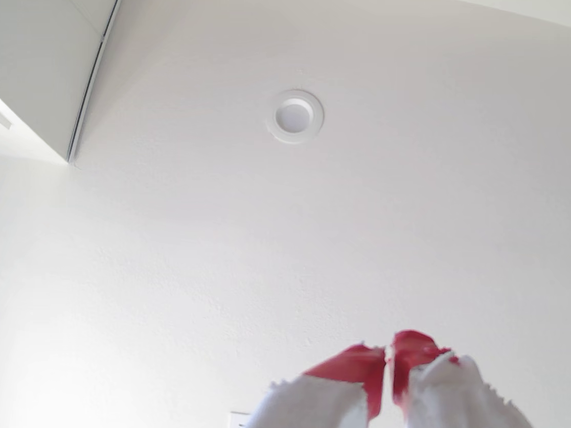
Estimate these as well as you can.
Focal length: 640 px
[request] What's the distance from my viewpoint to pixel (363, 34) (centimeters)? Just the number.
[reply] 75.6
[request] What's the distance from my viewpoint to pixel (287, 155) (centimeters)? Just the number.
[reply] 73.4
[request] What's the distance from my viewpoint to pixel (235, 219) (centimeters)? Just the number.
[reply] 72.4
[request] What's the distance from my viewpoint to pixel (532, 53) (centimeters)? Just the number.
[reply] 73.6
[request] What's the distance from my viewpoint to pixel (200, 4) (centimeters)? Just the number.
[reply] 78.2
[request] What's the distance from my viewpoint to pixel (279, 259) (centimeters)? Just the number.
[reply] 71.2
